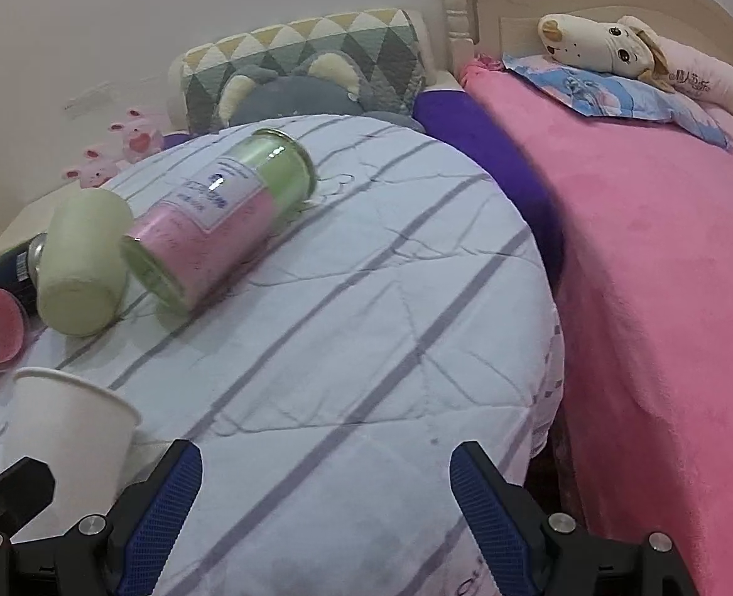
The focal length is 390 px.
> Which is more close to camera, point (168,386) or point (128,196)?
Point (168,386)
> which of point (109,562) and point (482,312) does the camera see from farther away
Point (482,312)
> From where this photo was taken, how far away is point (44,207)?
1149 millimeters
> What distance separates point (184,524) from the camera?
134 millimeters
